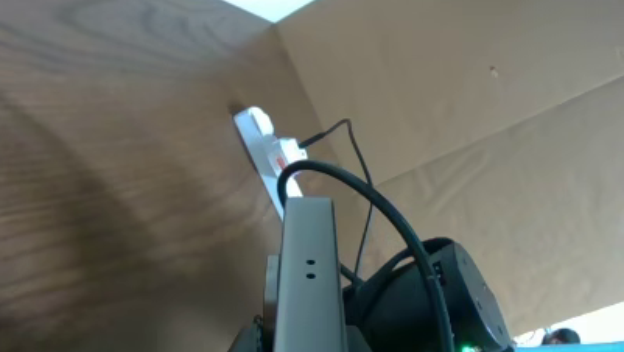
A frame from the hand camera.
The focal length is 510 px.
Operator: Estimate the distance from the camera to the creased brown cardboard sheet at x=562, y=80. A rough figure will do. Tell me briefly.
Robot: Estimated at 38 in.
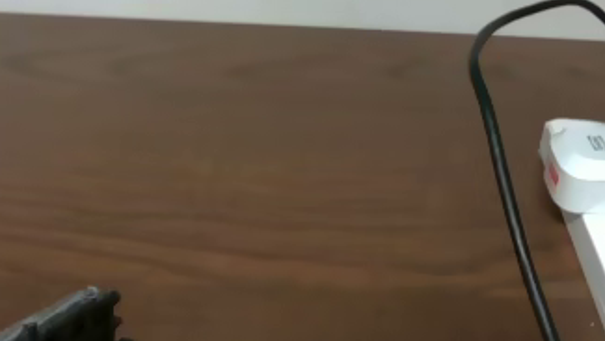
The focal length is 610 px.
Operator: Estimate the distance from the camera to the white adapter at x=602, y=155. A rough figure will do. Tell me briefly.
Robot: Estimated at 12 in.
